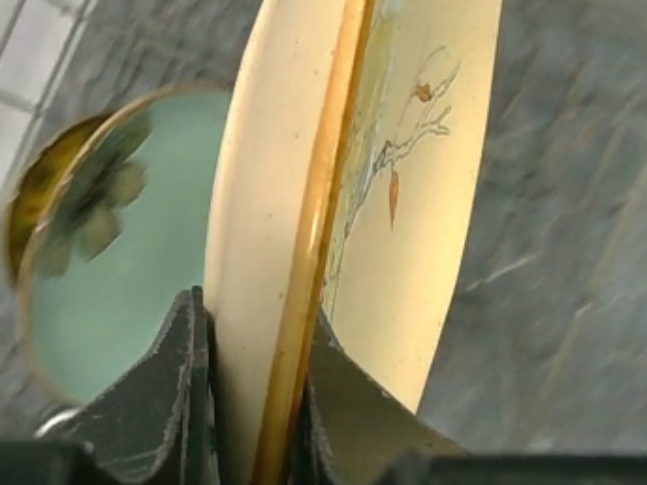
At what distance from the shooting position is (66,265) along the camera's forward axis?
37.2cm

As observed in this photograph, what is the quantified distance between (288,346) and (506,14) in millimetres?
428

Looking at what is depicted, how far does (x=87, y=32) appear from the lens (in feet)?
1.963

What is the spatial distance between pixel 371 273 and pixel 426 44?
0.227ft

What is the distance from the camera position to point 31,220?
436mm

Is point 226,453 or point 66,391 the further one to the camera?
point 66,391

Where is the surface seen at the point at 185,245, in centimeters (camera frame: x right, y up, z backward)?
(-8.7, -0.2, -45.5)

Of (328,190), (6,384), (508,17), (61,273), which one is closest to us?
(328,190)

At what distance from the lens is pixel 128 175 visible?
0.389 meters

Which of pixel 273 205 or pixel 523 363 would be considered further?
pixel 523 363

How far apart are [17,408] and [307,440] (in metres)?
0.552

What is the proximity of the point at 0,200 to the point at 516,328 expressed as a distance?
0.426 m

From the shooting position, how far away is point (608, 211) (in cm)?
43.8

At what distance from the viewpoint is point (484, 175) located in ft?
1.527

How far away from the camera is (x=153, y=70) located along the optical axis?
56.9 cm

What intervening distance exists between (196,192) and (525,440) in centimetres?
24.0

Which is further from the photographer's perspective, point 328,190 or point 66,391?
point 66,391

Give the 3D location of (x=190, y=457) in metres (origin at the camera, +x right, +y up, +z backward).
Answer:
(-0.015, -0.024, -0.083)

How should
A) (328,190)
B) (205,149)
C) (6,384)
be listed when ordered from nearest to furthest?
1. (328,190)
2. (205,149)
3. (6,384)

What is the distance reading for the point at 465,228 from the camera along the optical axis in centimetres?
26.8

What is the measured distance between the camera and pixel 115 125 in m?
0.352

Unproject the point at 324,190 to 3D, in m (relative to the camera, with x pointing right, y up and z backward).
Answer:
(0.000, 0.007, -0.095)

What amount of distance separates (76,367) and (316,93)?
1.111 feet
